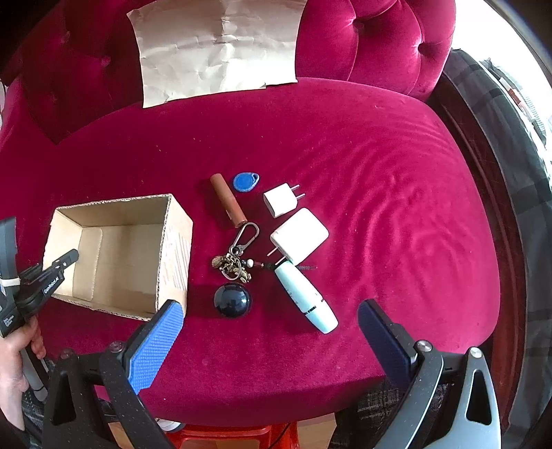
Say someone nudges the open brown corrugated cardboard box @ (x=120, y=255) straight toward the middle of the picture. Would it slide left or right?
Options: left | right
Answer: right
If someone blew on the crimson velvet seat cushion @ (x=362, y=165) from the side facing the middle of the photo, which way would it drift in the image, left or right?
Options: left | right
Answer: right
